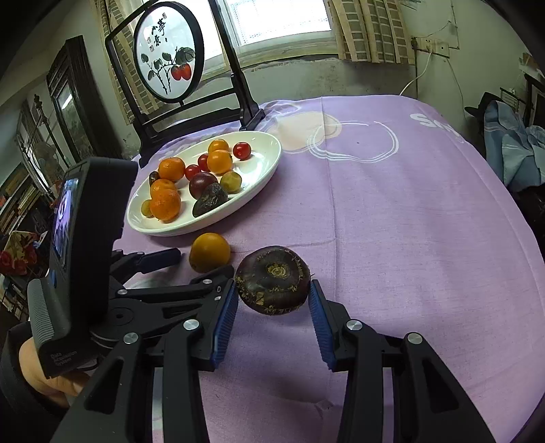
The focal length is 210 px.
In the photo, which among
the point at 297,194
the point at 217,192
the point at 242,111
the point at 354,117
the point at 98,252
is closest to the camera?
the point at 98,252

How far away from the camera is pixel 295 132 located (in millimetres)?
353

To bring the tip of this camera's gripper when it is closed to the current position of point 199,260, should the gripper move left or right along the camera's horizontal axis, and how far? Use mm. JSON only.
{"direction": "left", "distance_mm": 70}

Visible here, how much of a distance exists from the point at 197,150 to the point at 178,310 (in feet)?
1.17

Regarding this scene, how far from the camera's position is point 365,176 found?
0.23 metres

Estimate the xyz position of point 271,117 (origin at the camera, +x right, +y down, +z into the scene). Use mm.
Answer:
(-6, -273, 448)

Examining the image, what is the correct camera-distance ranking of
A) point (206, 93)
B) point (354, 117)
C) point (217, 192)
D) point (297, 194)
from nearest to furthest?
point (217, 192), point (297, 194), point (354, 117), point (206, 93)

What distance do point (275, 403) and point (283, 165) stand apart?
286 mm

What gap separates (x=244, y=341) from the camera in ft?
0.48

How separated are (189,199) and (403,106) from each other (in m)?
0.48

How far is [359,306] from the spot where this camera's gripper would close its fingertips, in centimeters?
6.7

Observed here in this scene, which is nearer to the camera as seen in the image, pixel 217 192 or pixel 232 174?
pixel 217 192

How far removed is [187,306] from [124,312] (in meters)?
0.04

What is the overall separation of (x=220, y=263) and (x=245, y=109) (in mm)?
366

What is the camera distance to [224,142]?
332 millimetres

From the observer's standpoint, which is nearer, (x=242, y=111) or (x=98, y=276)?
(x=98, y=276)

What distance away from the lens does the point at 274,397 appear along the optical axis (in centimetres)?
11.1

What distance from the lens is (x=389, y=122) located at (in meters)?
0.30

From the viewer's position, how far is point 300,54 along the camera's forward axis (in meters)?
0.72

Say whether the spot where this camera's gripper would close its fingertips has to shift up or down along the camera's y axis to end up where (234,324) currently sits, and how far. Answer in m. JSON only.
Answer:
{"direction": "down", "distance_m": 0.039}

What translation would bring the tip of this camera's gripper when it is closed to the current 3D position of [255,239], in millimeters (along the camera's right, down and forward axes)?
(-20, -29, 85)

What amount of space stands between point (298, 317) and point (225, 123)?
507 millimetres

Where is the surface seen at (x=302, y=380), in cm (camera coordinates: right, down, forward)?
(2.0, 10.1, 11.6)

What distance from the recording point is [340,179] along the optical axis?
0.24m

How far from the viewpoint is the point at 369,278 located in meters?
0.15

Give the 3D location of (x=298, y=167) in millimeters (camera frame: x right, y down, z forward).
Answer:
(34, -90, 281)
